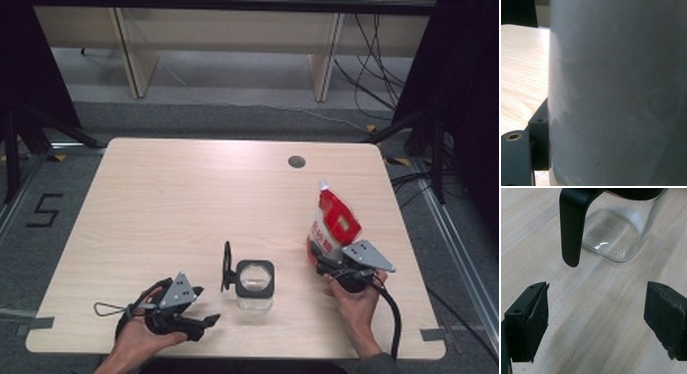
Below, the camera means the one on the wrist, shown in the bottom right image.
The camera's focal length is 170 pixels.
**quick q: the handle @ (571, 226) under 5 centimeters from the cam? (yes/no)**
no

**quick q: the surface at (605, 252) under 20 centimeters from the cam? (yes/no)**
yes

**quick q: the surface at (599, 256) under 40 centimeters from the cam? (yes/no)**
yes

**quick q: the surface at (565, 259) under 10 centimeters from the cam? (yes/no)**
no

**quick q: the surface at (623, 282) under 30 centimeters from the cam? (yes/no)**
yes

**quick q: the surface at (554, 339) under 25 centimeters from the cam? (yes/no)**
yes

